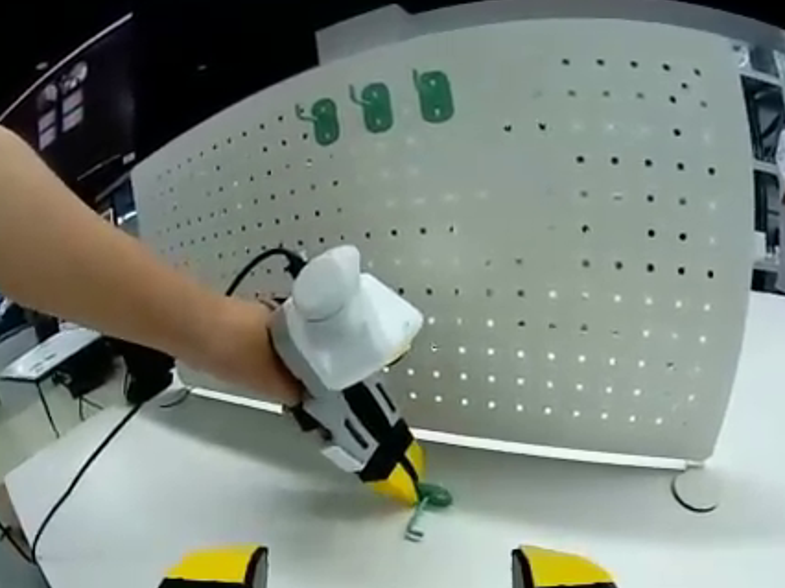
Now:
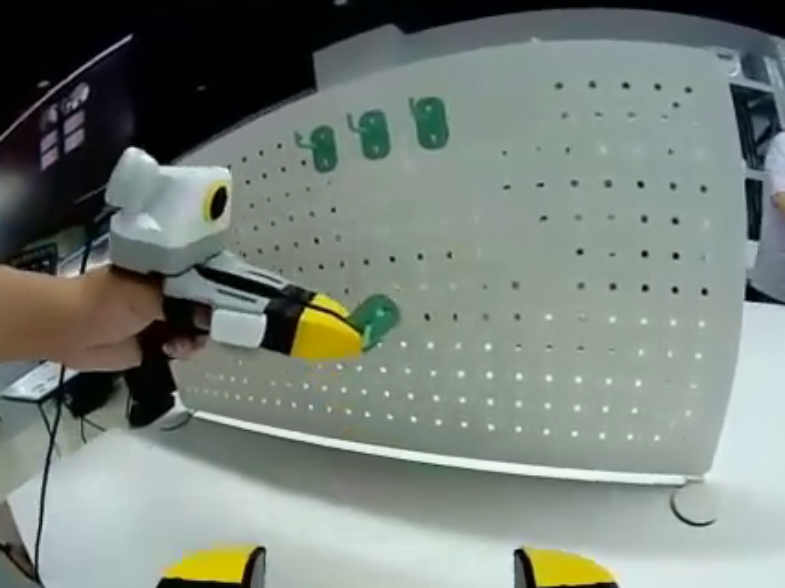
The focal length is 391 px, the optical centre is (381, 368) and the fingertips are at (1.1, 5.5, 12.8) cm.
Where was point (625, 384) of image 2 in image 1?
[628, 364]
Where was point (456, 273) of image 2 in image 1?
[458, 248]
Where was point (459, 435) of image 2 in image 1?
[460, 413]
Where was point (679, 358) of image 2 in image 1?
[683, 340]
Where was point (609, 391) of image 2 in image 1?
[611, 371]
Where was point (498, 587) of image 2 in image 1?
[496, 571]
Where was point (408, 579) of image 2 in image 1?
[407, 564]
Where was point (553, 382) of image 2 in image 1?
[556, 360]
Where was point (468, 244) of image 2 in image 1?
[472, 219]
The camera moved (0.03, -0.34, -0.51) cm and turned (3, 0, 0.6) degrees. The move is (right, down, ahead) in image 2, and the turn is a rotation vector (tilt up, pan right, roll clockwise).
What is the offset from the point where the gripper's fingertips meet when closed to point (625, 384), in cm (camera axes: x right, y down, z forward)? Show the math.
In image 1: (628, 364)
Lens distortion: too large to triangulate
Estimated depth ≈ 27.1 cm
Right of the camera ≈ 19.7 cm
Down from the camera ≈ 1.3 cm
From the fingertips = (right, down, depth) - fingertips = (19.7, 1.3, 27.1) - (1.1, 5.5, 12.8) = (18.6, -4.2, 14.3) cm
Is that point where the fingertips would close? no
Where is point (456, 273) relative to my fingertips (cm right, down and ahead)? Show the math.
In image 1: (458, 248)
Lens distortion: small
Without the rotation = (458, 248) rotated by (-3, 0, -0.6) degrees = (456, 269)
Parallax in y = 269 - 273 = -4 px, too small to triangulate
Estimated depth ≈ 30.4 cm
Right of the camera ≈ 6.0 cm
Down from the camera ≈ -7.6 cm
From the fingertips = (right, down, depth) - fingertips = (6.0, -7.6, 30.4) - (1.1, 5.5, 12.8) = (4.9, -13.1, 17.6) cm
Is that point where the fingertips would close? no
